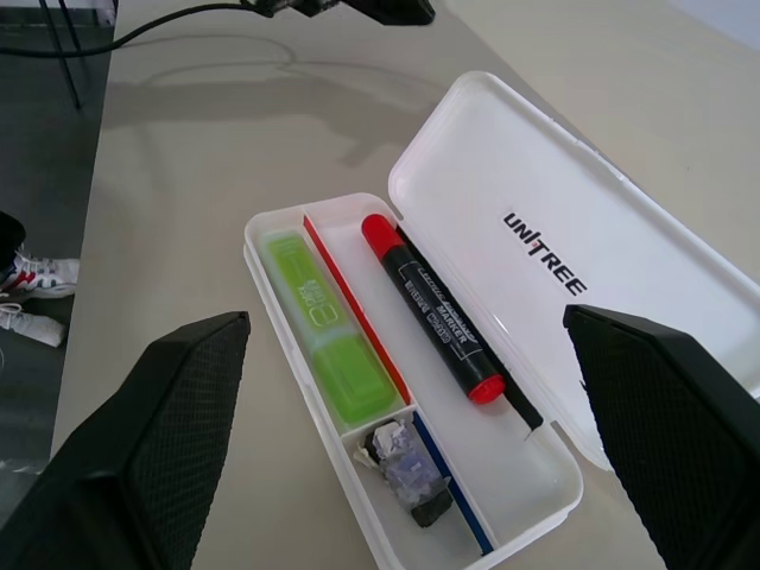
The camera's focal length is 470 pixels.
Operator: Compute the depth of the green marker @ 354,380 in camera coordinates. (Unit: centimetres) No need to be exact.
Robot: About 21 cm.
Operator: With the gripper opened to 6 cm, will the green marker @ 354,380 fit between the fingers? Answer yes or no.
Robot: Yes.
